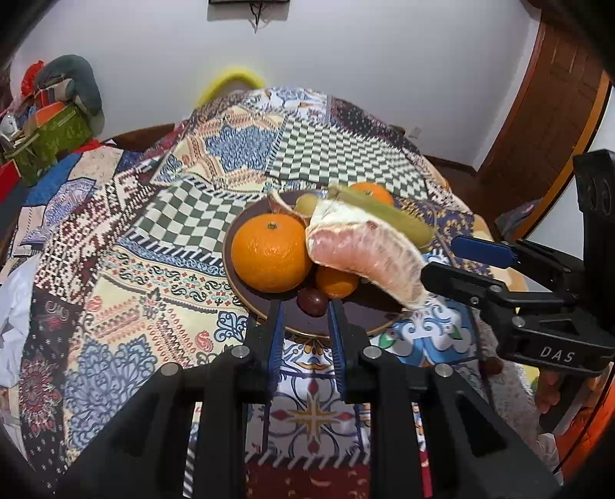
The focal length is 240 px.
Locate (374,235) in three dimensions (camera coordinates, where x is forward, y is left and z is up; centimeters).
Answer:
(16.9, -4.9, 0.9)

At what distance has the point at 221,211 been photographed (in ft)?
0.826

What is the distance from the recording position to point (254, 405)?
0.133m

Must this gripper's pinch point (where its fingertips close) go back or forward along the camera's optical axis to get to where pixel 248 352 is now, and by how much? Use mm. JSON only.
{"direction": "back", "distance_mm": 54}

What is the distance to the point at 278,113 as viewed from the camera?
0.410 metres

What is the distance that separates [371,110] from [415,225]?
1432 mm

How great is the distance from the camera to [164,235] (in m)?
0.208

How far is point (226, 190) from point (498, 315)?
299mm

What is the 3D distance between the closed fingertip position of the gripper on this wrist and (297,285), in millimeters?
53

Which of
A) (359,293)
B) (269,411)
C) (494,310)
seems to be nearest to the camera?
(494,310)

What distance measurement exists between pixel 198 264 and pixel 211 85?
4.175 ft

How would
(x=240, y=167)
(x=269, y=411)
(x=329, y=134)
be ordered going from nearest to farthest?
(x=269, y=411) < (x=240, y=167) < (x=329, y=134)

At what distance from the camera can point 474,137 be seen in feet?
5.018

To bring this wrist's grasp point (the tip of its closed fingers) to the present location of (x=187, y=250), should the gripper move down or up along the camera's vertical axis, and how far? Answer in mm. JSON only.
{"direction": "up", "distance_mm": 32}

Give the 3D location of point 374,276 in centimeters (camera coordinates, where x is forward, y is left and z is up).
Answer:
(16.6, -4.8, -2.1)

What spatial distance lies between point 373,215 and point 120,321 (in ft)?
0.739

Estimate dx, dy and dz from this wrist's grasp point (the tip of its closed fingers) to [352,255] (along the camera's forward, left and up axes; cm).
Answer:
(3.3, -3.1, 2.9)

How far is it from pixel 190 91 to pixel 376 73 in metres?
1.076

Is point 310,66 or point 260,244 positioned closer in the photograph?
point 260,244

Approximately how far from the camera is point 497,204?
148.1 cm

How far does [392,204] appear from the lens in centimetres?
24.3

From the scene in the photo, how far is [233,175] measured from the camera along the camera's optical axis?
308mm

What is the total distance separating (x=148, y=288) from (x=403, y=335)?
0.734 feet

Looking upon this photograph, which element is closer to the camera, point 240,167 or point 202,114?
point 240,167

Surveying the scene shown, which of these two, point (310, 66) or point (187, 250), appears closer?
point (187, 250)

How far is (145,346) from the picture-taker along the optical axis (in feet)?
0.453

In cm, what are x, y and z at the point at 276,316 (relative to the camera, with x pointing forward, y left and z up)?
(10.3, 1.4, -3.1)
